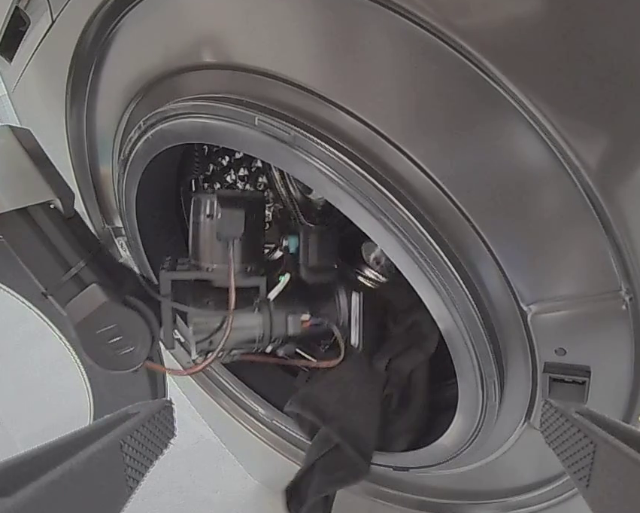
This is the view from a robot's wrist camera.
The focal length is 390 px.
Q1. Guess how far the spot at pixel (264, 448) is from the lens. (in m) Tell me briefly.
A1. Looking through the camera, the spot at pixel (264, 448) is about 0.470 m away.

Q2. Give me the depth of the spot at pixel (159, 129). (in m) Tell me briefly.
A2. The depth of the spot at pixel (159, 129) is 0.216 m.

Q3. is the spot at pixel (326, 71) more distant from the lens than the spot at pixel (274, 97)
(yes/no)
A3. No.

